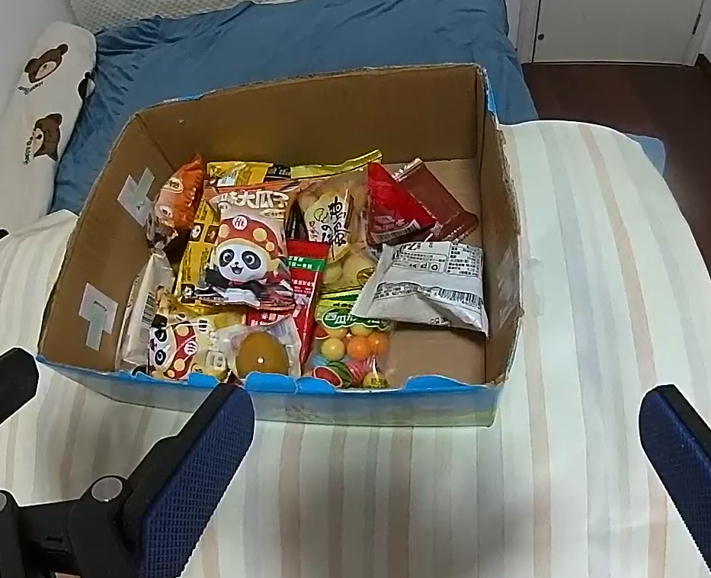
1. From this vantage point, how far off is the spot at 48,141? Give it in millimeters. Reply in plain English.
The distance from the camera to the spot at 48,141 is 1075 mm.
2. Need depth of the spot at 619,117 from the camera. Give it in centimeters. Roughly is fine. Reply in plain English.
Relative to the camera, the spot at 619,117 sits at a depth of 149 cm.
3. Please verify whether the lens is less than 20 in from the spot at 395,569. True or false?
True.
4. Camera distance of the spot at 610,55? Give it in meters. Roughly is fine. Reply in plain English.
The depth of the spot at 610,55 is 1.64 m.
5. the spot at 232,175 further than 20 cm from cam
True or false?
True.
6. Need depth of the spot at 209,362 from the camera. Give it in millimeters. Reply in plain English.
In camera coordinates, the spot at 209,362 has a depth of 346 mm.
